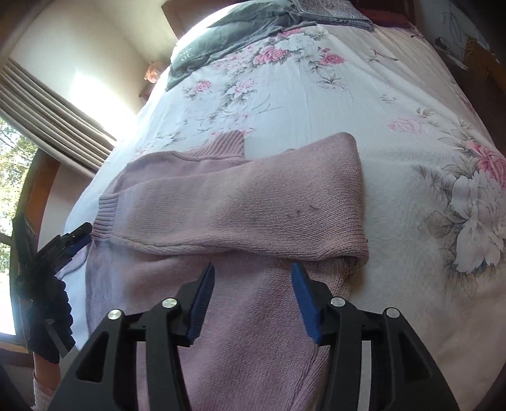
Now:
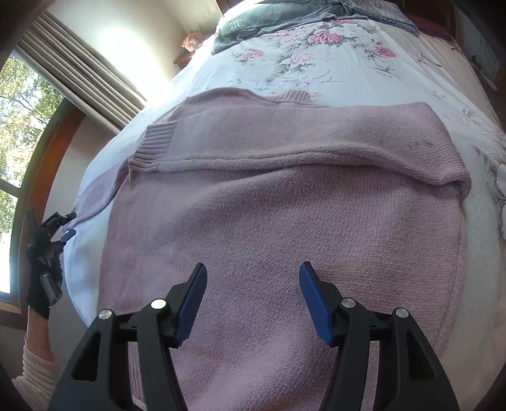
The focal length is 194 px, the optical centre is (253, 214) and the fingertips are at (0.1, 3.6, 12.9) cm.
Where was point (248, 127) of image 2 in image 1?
[159, 206]
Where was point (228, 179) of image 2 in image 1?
[148, 260]
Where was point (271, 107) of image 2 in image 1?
[182, 177]
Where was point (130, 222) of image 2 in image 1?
[99, 286]
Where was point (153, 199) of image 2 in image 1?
[110, 267]
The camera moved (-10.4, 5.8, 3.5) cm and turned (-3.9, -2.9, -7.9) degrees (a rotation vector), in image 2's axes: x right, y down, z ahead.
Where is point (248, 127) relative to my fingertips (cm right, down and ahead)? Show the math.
In image 1: (159, 206)
Lens distortion: too large to triangulate
Depth by eye ≈ 20.7 cm
Right of the camera ≈ -0.6 cm
Down from the camera ≈ -10.1 cm
From the fingertips = (right, down, depth) − fingertips = (-0.6, -10.1, 20.7) − (0.1, 3.6, 12.9) = (-0.7, -13.7, 7.8) cm
Between the fingers? no
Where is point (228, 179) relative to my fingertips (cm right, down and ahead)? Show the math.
In image 1: (148, 260)
Lens distortion: too large to triangulate
Depth by eye ≈ 18.4 cm
Right of the camera = (x − centre x) × depth / focal length = (228 − 253) × 18.4 / 194 = -2.4 cm
Down from the camera = (y − centre y) × depth / focal length = (179 − 214) × 18.4 / 194 = -3.3 cm
From the fingertips = (right, down, depth) − fingertips = (-2.4, -3.3, 18.4) − (0.1, 3.6, 12.9) = (-2.5, -6.9, 5.5) cm
Between the fingers? no
